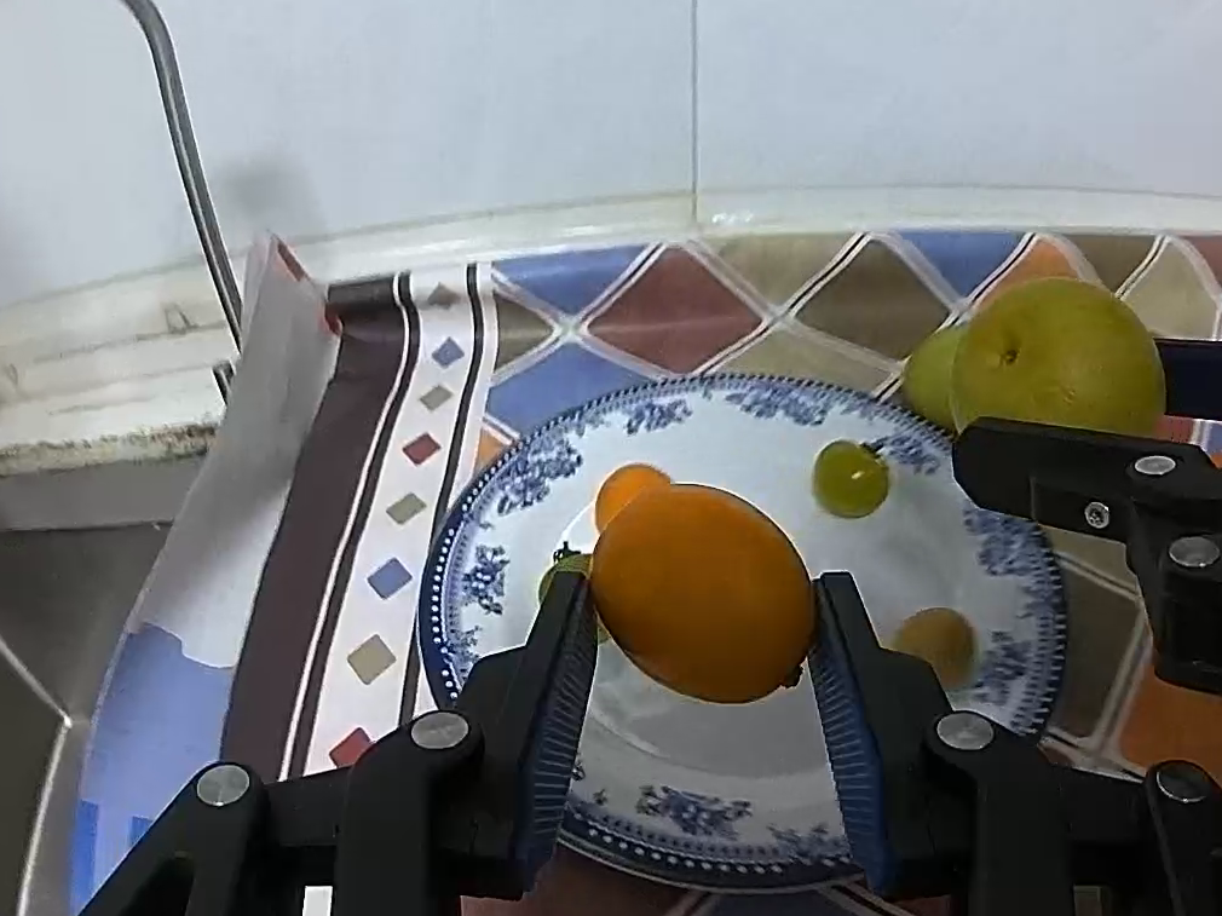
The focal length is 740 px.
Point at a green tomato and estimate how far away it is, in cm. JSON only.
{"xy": [846, 479], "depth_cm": 26.6}
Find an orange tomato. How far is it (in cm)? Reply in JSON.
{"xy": [698, 583], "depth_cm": 10.3}
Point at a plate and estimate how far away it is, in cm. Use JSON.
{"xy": [685, 790], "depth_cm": 18.4}
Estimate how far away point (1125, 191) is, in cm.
42.6
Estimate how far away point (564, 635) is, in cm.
9.8
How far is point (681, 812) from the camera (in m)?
0.176
